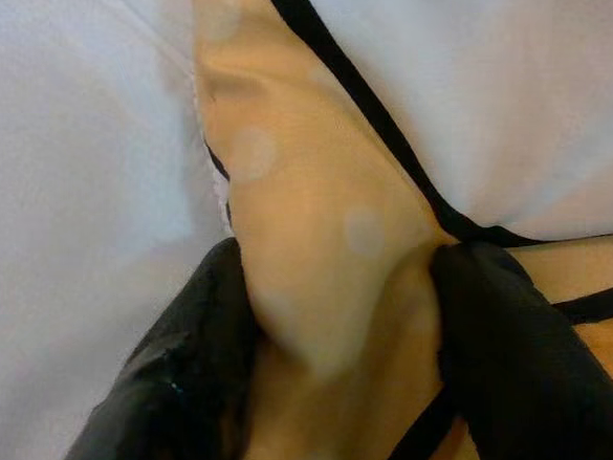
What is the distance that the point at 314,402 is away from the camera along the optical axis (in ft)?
0.24

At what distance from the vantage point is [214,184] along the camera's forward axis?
9.7 cm

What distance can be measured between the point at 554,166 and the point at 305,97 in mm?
49

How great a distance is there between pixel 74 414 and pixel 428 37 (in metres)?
0.10

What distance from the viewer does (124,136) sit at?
0.337 feet

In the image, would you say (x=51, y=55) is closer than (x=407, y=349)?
No

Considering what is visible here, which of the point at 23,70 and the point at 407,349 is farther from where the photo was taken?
the point at 23,70

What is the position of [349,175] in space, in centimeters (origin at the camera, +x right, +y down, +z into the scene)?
(0.8, -1.0, 7.8)

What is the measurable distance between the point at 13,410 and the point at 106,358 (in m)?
0.02

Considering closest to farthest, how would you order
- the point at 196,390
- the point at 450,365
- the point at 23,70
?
the point at 196,390 < the point at 450,365 < the point at 23,70

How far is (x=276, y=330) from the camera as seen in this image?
0.238 ft

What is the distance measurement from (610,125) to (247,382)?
0.250 ft

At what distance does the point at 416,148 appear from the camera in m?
0.08

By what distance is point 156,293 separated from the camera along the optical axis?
9.4cm

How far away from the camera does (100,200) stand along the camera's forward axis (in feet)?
0.33

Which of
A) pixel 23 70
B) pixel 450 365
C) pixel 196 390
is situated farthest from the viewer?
pixel 23 70

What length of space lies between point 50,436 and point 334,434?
0.06m

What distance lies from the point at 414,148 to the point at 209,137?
43 millimetres

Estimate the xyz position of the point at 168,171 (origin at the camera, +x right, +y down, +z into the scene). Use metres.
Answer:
(-0.032, -0.014, 0.100)

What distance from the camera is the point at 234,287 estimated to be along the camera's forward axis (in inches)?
2.87

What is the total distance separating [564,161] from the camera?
7.9 centimetres

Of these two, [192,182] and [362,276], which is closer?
[362,276]

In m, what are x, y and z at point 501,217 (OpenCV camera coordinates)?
(0.041, -0.003, 0.088)
